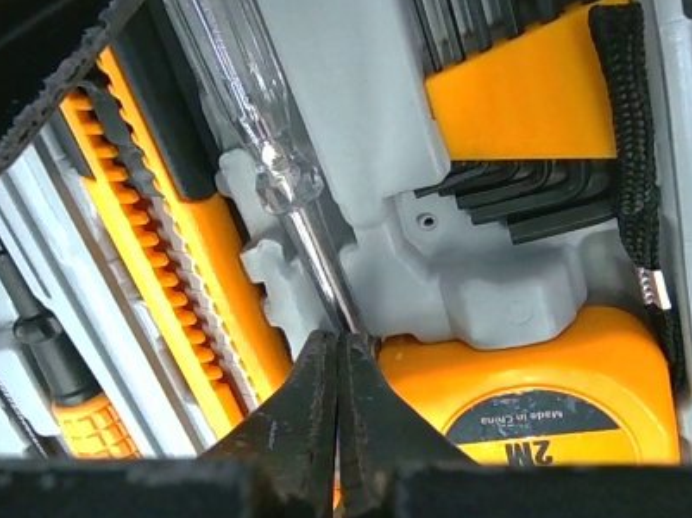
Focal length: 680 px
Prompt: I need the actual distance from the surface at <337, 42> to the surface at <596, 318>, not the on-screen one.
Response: The direct distance between the surface at <337, 42> and the surface at <596, 318> works out to 7.5 centimetres.

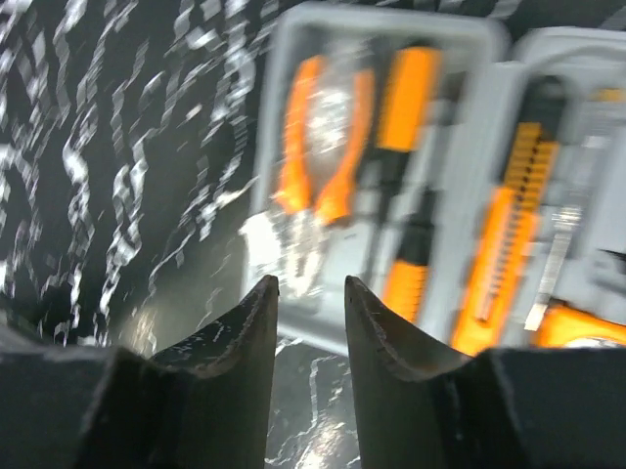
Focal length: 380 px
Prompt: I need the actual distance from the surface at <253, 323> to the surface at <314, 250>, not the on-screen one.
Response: The direct distance between the surface at <253, 323> and the surface at <314, 250> works out to 14.4 centimetres.

